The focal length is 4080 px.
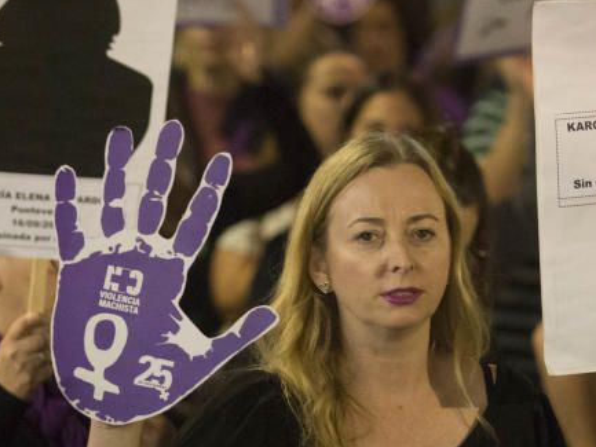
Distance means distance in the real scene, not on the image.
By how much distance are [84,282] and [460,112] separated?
10767mm

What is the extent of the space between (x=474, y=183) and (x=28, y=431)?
2.09 meters

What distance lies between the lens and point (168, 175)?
701 centimetres

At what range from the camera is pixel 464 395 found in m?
7.41

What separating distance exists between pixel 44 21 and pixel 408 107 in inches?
149

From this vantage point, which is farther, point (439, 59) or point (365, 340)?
point (439, 59)

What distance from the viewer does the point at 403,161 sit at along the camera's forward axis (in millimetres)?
7425

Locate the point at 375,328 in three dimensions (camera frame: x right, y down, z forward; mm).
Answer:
(138, 187, 7317)

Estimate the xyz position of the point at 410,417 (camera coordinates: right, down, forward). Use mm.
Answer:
(202, 347, 7291)

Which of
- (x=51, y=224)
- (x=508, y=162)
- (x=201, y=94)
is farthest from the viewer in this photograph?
(x=201, y=94)

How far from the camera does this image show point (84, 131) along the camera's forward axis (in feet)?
27.1

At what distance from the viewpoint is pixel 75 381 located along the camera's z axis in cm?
672

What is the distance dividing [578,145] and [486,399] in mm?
498

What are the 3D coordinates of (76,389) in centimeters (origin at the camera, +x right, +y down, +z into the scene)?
(-36, 27, 671)

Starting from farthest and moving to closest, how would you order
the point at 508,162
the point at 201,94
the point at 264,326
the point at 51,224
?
the point at 201,94, the point at 508,162, the point at 51,224, the point at 264,326

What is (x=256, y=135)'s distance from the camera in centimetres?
1567

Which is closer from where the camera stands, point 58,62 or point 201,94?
point 58,62

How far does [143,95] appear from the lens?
8.24 metres

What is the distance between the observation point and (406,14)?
58.8 ft

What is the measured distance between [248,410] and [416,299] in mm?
379

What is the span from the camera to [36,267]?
8.14 m

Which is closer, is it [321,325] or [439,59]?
[321,325]

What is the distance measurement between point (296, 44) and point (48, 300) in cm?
1092
